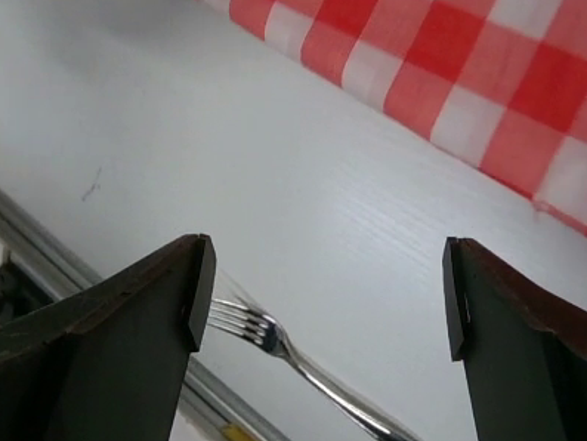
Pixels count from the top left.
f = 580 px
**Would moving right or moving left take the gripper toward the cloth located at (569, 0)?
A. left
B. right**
B

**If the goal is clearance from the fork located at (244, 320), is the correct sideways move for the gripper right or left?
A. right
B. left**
A

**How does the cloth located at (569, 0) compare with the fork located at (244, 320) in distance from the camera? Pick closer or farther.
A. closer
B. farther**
A

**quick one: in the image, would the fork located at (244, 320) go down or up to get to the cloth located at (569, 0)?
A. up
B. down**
A

